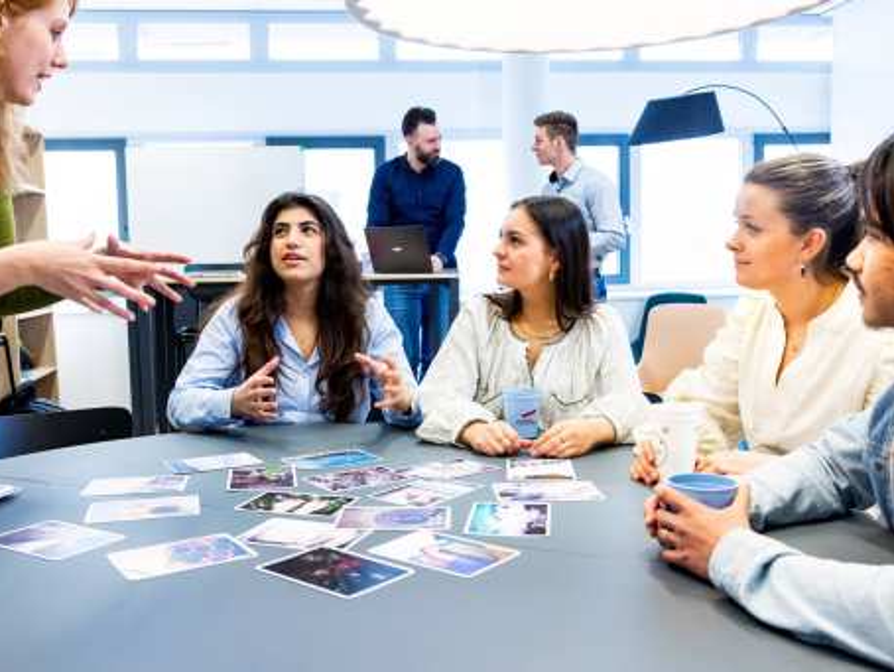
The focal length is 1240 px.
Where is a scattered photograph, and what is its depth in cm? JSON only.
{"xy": [337, 572], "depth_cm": 183.4}
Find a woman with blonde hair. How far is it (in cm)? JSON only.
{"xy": [788, 324], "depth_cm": 235.3}
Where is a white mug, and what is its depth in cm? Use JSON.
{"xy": [672, 436], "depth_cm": 209.6}
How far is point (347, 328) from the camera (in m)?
2.77
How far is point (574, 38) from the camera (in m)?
2.21
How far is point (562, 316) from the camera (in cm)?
266.6
